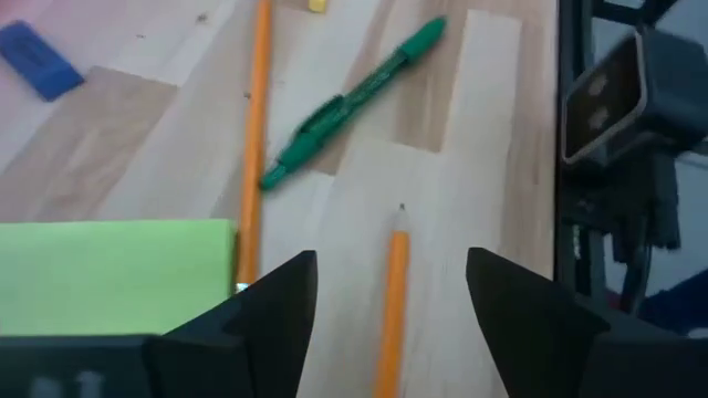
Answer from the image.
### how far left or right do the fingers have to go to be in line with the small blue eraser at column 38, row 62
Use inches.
The side offset from the fingertips to the small blue eraser at column 38, row 62 works out to 6.5 inches left.

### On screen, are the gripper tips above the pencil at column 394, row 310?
Yes.

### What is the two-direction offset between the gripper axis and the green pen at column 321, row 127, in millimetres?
The sideways and vertical offset from the gripper's axis to the green pen at column 321, row 127 is 26 millimetres left and 32 millimetres up.

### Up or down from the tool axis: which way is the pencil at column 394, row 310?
To aim directly at the pencil at column 394, row 310, the end effector must shift, in its own frame, down.

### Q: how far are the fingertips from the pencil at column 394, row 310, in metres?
Measured from the fingertips, the pencil at column 394, row 310 is 0.033 metres away.

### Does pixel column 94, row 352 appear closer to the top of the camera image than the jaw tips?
No.

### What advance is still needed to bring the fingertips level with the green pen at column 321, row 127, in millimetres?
Measured along the approach axis, the fingertips are short of the green pen at column 321, row 127 by 66 millimetres.

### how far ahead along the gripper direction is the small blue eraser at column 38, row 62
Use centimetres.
To be level with the small blue eraser at column 38, row 62, the gripper must still advance 8.7 centimetres.

